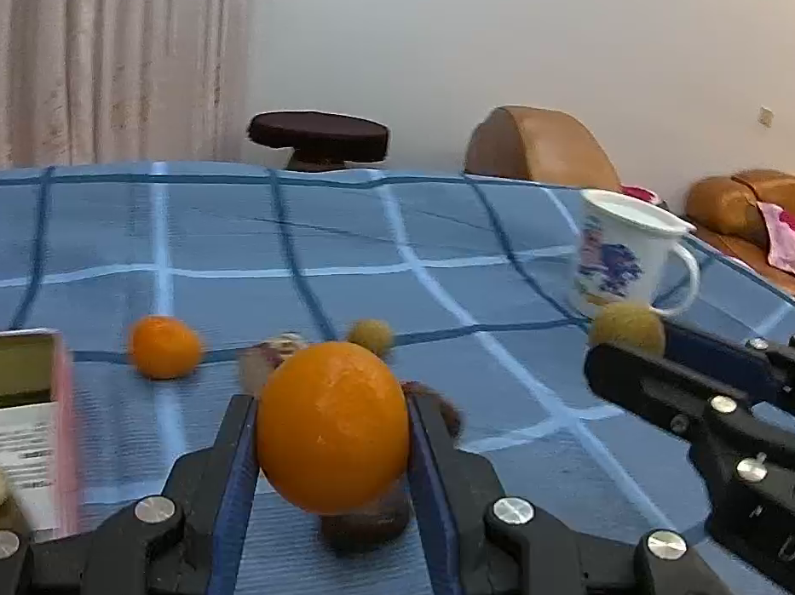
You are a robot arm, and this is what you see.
Q: how wide the orange at (333, 409) is?
A: 32 mm.
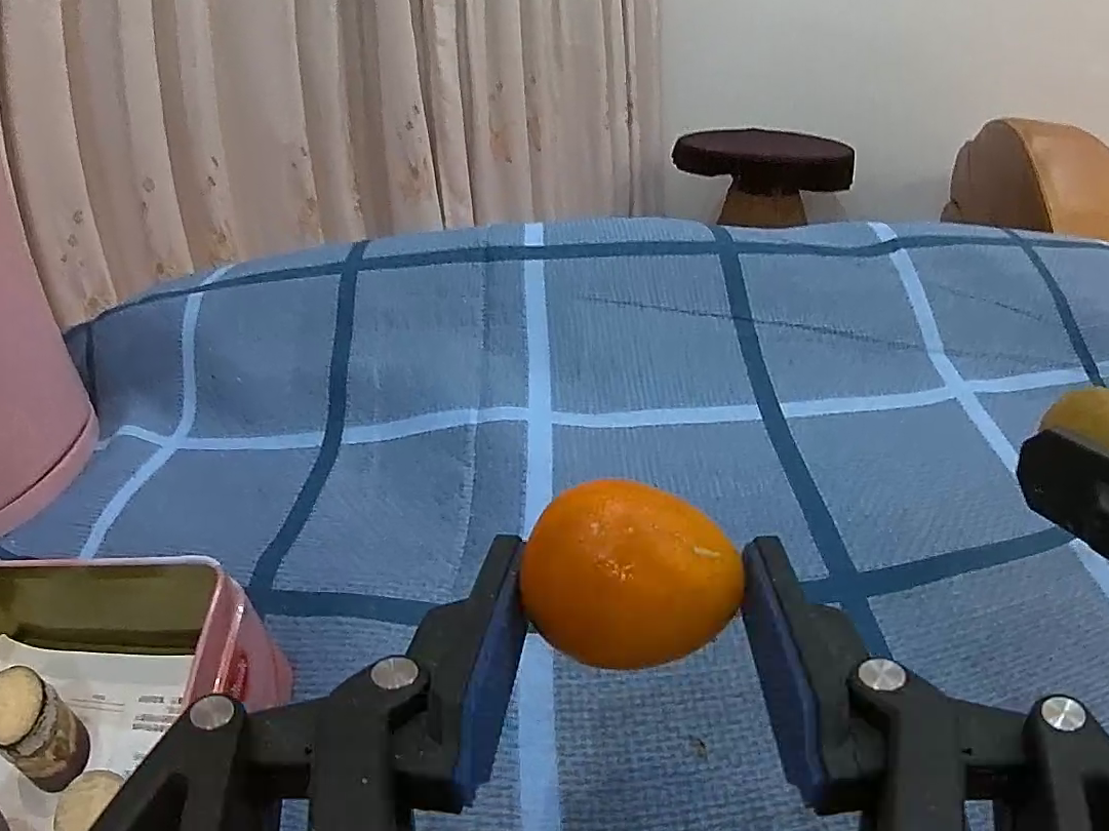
Q: how wide the orange fruit at (633, 580) is?
(A) 18 mm
(B) 36 mm
A: B
